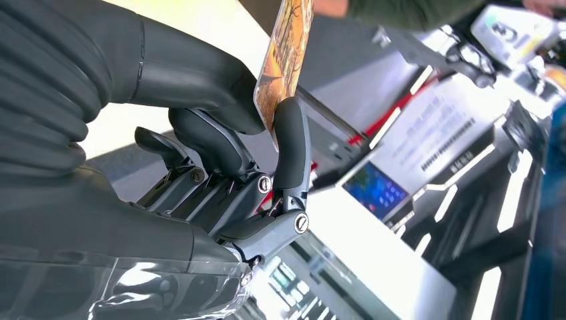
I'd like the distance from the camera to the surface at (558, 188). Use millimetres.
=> about 3127 millimetres
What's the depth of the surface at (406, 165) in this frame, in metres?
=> about 6.727 metres
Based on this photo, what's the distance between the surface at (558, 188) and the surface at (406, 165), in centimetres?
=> about 360.8 centimetres
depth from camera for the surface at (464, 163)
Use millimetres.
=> about 5903 millimetres
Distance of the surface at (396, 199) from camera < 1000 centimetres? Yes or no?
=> yes
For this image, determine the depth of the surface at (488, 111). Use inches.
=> about 212.4 inches
